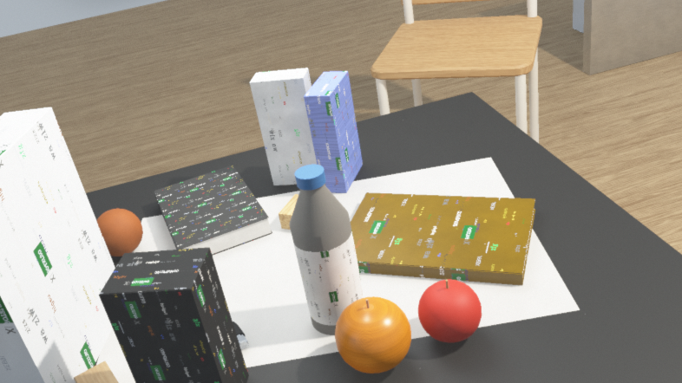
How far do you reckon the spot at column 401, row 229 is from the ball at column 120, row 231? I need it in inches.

14.9

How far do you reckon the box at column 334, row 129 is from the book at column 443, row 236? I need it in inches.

8.9

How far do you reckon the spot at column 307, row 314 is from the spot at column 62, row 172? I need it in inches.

12.5

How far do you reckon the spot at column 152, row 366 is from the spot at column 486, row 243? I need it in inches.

16.3

